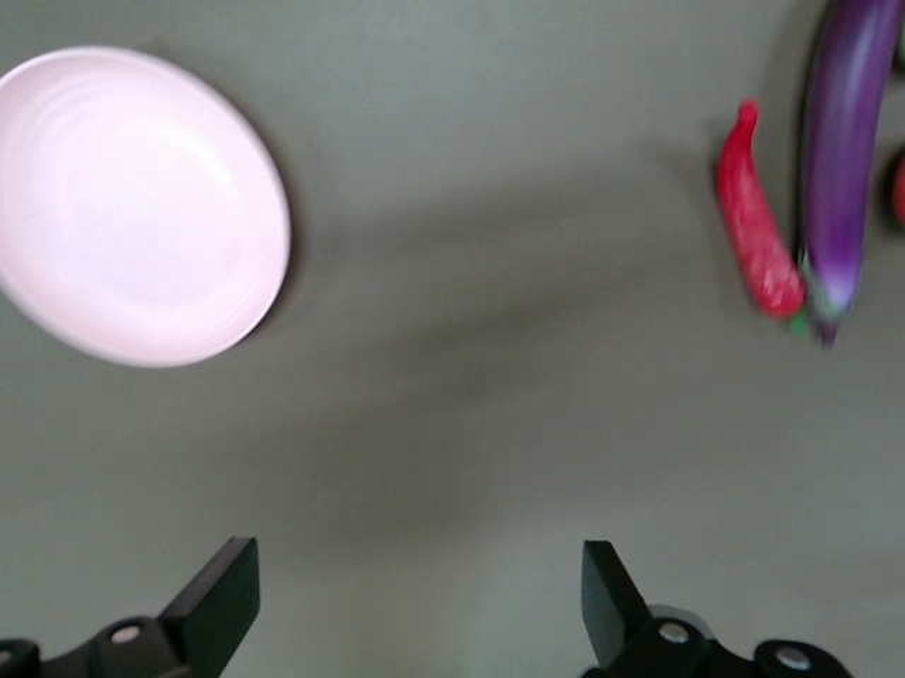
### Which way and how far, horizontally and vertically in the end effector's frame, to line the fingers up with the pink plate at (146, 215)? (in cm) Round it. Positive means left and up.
20, 13

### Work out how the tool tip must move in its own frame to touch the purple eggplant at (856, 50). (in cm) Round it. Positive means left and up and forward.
-24, 22, 17

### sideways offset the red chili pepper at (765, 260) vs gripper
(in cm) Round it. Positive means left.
-22

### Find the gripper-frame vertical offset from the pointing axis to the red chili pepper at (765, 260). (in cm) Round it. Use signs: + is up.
10

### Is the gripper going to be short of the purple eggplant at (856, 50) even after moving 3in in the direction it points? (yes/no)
yes

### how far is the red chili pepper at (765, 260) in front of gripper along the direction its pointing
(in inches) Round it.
9

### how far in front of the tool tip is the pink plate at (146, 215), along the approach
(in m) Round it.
0.21

